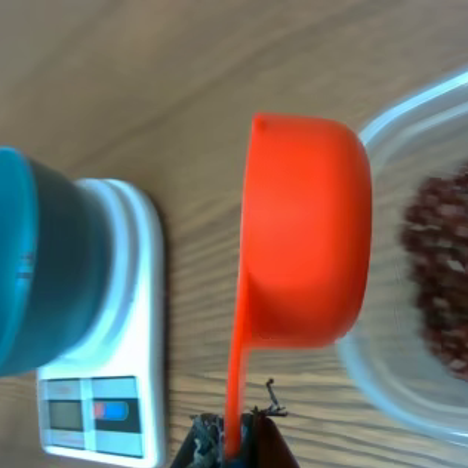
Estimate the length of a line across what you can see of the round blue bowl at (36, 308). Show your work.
Real span ≈ 13.5 cm
Edge pixels: (10, 374), (40, 165)
Span in pixels = sqrt((40 - 10)^2 + (374 - 165)^2) = 211 px
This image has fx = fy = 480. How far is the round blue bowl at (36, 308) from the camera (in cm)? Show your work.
Distance from the camera = focal length * real span / span in pixels = 480 * 13.5 / 211 = 30.7 cm
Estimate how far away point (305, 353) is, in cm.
26.8
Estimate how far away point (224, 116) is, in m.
0.345
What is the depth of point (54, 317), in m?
0.301
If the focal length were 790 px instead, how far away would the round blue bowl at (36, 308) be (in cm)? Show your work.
Distance from the camera = focal length * real span / span in pixels = 790 * 13.5 / 211 = 50.5 cm
